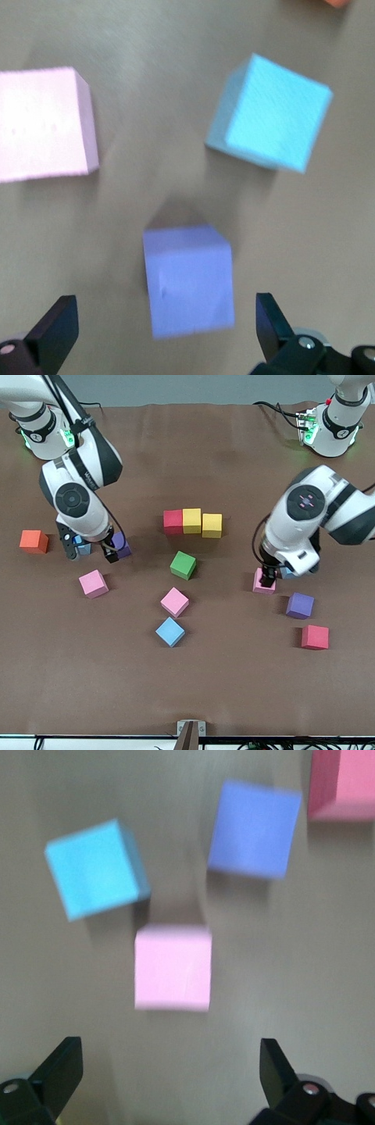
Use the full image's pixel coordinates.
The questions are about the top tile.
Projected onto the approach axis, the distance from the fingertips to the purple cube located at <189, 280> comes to 4.3 cm.
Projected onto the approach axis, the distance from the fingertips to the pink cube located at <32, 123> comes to 2.7 cm.
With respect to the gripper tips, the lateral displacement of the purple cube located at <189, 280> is 1.3 cm right.
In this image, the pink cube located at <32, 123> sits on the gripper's left.
